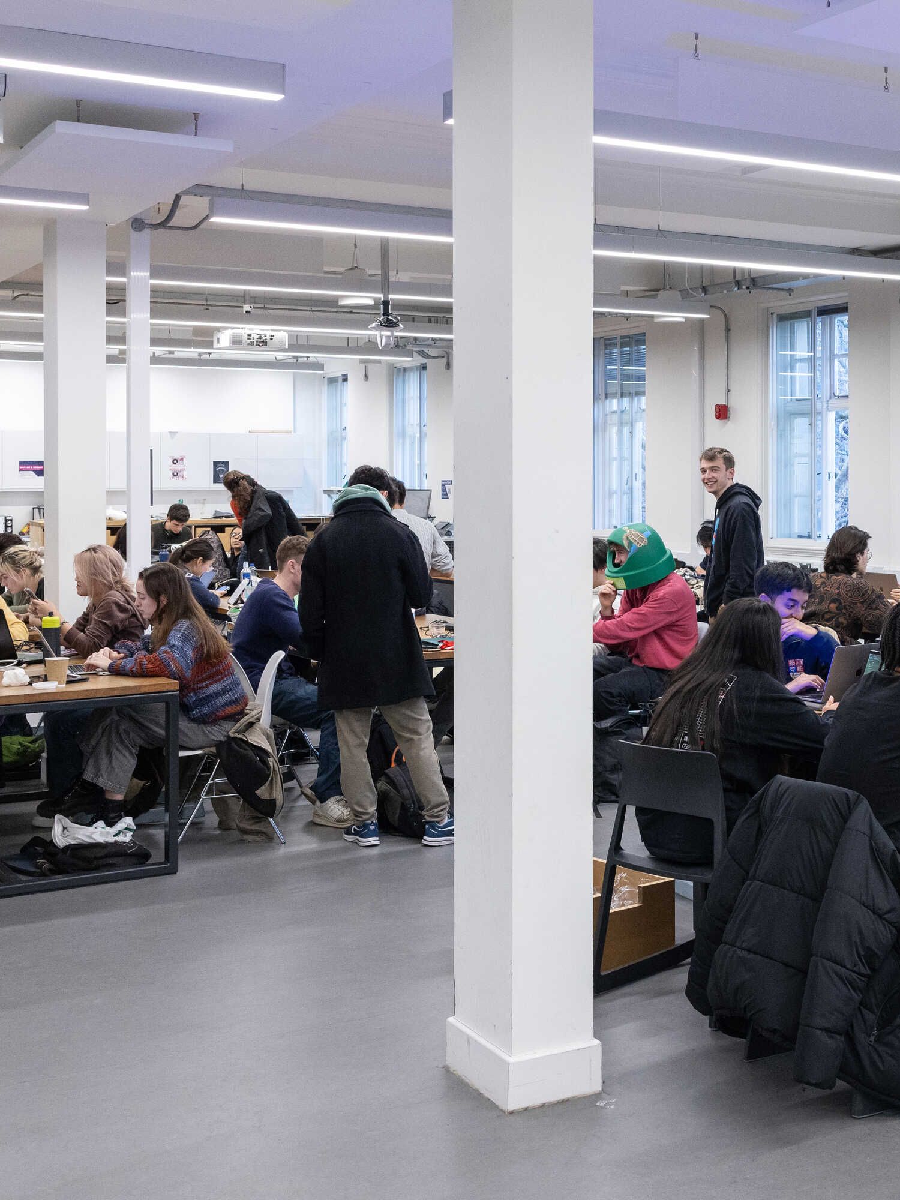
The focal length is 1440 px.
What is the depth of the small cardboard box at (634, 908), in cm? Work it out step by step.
Endpoints: (603, 859), (603, 971)
Real size ≈ 34.3 cm
Apparent size = 971 − 859 = 112 px
Depth = focal length × real size ÷ apparent size = 1440 × 34.3 ÷ 112 = 441.0 cm
